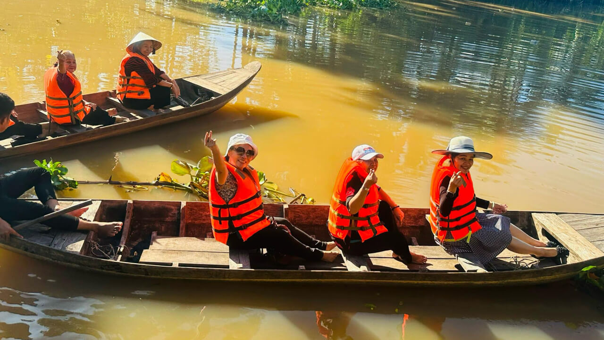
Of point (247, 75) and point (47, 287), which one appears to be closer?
point (47, 287)

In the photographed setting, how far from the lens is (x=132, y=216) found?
193 inches

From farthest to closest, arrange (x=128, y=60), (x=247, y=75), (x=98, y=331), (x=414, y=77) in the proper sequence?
(x=414, y=77)
(x=247, y=75)
(x=128, y=60)
(x=98, y=331)

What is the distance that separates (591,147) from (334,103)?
4640 millimetres

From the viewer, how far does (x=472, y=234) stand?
4.89 meters

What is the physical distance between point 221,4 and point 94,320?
1487cm

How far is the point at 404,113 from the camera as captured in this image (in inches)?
385

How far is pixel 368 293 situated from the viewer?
469 centimetres

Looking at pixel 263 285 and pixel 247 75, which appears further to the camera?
pixel 247 75

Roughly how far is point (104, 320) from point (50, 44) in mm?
8608

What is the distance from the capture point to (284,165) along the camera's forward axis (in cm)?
729

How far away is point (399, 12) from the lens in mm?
22750

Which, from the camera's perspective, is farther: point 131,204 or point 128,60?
point 128,60

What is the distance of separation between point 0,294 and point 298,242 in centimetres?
243

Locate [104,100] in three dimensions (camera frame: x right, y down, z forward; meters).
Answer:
(-2.95, -1.04, 7.71)

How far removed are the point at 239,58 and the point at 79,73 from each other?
140 inches

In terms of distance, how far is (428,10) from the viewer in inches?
991

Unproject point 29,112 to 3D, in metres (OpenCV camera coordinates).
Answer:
(-3.62, -0.77, 6.87)

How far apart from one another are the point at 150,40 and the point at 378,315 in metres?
4.89

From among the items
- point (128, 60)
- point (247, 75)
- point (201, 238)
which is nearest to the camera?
point (201, 238)

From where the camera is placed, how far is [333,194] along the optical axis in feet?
15.2

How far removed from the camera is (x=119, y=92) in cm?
746

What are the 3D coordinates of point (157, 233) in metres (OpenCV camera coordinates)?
(-1.37, 0.60, 4.92)
